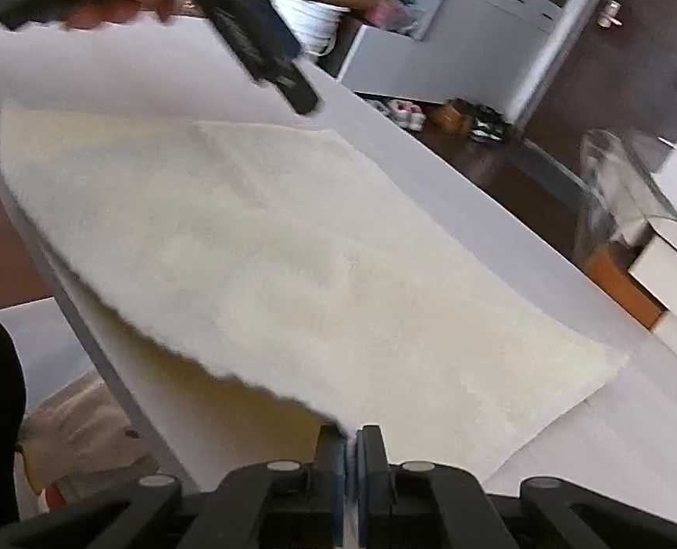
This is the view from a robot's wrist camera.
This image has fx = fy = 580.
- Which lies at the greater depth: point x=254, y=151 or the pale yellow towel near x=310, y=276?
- Point x=254, y=151.
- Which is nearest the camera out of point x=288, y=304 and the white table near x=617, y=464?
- Point x=288, y=304.
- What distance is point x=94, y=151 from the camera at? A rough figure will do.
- 262mm.
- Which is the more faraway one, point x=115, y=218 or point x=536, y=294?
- Point x=536, y=294.
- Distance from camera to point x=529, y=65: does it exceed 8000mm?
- No.
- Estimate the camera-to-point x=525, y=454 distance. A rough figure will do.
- 229mm.
